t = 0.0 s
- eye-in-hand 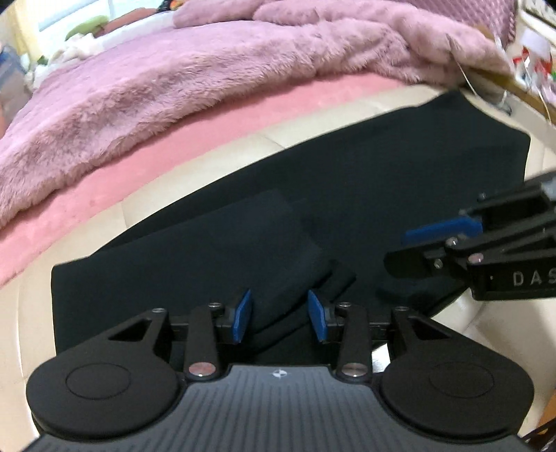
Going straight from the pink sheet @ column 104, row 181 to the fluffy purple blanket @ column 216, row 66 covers 25.0 cm.
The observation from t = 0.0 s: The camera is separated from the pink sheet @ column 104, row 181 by 30.4 cm.
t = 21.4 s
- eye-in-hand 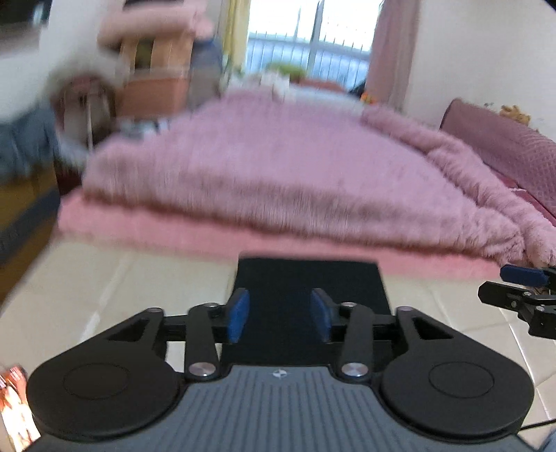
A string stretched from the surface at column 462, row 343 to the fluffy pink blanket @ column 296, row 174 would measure 52.0 cm.
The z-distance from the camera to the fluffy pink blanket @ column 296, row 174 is 55.4 cm.
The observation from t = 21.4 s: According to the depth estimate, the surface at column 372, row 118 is 169.9 cm from the camera.
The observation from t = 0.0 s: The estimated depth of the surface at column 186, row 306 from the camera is 16.1 cm.
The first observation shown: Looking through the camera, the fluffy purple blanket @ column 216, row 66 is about 34.9 cm away.
